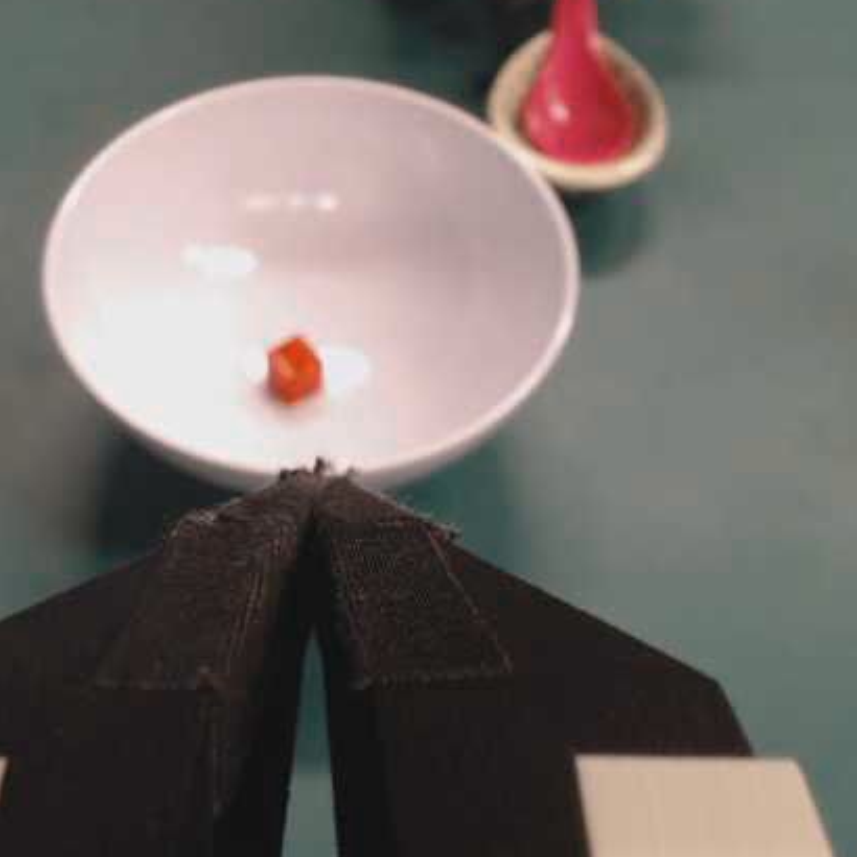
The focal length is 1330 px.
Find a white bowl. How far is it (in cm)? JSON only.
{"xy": [345, 212], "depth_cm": 32.4}
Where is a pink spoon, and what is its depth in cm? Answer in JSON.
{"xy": [577, 118], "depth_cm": 35.7}
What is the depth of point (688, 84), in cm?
38.2
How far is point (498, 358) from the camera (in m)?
0.286
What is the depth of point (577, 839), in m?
0.075
